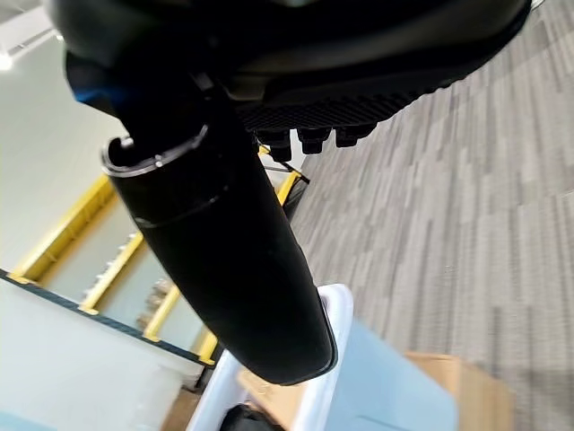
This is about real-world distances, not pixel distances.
The estimated distance from the spot at 518,181 to the spot at 228,334 is 0.98m.
The spot at 518,181 lies at roughly 0.76m from the camera.
Of the spot at 228,334 and the spot at 529,382, the shallower in depth is the spot at 228,334.
The z-distance from the camera to the spot at 473,233 is 0.78m.
The depth gap between the spot at 561,168 and the farther spot at 398,267 is 0.26m.
The distance from the camera to the spot at 508,206 is 0.74m.
The direct distance between the spot at 529,382 and the spot at 508,206 works out to 0.45m.
